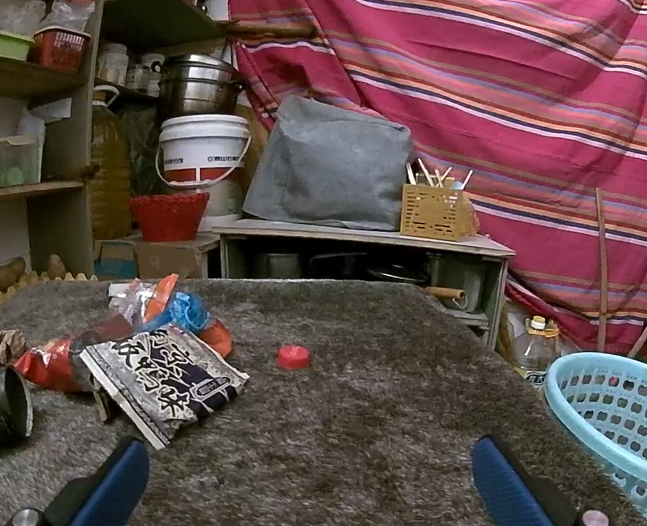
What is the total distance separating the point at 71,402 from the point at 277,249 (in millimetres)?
876

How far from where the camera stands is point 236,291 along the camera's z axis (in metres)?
0.591

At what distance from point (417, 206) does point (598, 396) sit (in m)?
0.666

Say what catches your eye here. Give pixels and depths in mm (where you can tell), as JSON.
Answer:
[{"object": "perforated blue basket", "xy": [645, 433]}, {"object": "shaggy grey rug", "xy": [340, 509], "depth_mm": 183}]

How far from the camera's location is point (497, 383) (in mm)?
324

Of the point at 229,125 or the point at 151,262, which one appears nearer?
the point at 151,262

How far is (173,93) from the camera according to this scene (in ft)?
3.711

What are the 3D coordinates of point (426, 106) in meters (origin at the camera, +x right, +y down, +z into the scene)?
(0.344, -0.537, 1.219)

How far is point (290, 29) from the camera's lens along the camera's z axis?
124.3 cm

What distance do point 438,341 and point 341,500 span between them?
0.268 m

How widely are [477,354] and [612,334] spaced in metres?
1.348

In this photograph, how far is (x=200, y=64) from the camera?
110.7 cm

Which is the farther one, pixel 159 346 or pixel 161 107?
pixel 161 107

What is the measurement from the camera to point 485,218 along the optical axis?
1.273 meters

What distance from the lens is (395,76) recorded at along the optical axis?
1219 millimetres

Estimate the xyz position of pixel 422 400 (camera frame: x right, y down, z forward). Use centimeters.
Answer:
(8.3, 11.2, 30.5)

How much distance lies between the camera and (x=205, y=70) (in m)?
1.119

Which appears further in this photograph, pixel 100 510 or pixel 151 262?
pixel 151 262
